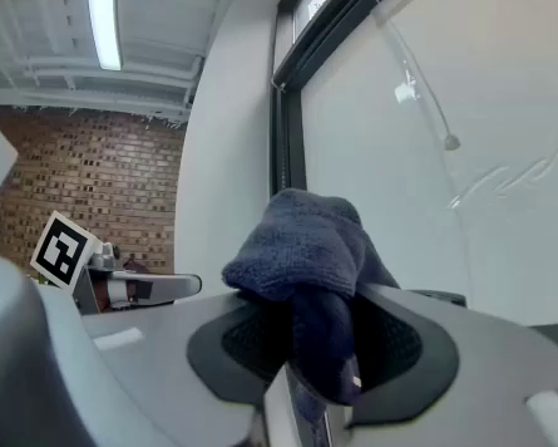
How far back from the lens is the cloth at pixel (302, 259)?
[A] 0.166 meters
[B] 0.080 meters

B

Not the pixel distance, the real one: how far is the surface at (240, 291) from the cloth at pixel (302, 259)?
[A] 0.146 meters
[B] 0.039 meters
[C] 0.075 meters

B

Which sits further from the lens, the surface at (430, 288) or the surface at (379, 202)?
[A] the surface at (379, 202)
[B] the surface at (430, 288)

A

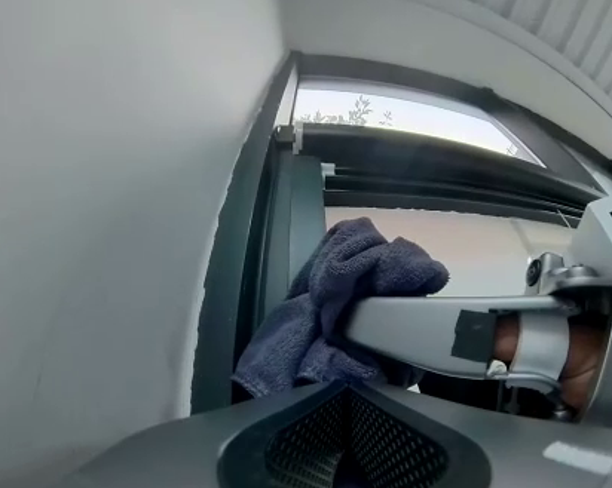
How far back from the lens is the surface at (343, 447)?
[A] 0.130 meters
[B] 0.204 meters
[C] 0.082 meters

C

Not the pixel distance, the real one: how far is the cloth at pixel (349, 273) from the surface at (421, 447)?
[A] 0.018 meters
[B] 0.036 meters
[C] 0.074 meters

C

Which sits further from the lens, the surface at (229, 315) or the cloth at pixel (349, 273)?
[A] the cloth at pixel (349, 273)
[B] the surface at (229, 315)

B

